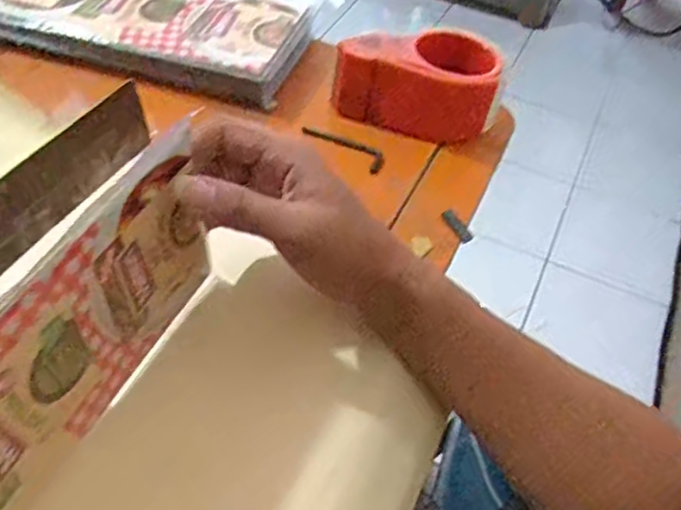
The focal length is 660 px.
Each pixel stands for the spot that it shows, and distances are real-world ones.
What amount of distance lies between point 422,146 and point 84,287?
34.1 cm

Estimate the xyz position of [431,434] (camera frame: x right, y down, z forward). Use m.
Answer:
(0.058, 0.115, 0.420)

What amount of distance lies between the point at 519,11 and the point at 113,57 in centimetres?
230.0

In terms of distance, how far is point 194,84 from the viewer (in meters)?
0.57

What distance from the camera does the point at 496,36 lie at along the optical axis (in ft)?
9.04

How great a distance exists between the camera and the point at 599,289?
159.5 centimetres

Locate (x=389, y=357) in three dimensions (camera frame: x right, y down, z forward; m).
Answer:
(0.031, 0.066, 0.421)

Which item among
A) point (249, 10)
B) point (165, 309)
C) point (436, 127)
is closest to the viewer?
point (165, 309)

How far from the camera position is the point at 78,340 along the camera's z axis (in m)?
0.33

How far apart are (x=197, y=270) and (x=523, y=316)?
1431mm

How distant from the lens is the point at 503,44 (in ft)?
9.03

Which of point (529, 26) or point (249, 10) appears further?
point (529, 26)

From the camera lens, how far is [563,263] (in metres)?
1.62

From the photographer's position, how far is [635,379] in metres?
1.63

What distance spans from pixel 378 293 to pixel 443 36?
26.0 centimetres

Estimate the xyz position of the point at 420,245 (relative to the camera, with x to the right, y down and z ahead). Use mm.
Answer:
(60, -7, 497)

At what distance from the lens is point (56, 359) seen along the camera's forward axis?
31.3 centimetres

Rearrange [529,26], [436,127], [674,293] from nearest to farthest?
[436,127], [674,293], [529,26]

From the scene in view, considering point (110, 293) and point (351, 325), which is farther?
point (351, 325)

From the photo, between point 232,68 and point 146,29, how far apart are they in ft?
0.33

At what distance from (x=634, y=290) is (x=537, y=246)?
0.25 m

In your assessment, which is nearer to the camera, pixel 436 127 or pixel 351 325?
pixel 351 325

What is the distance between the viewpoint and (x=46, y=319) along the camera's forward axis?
0.29m
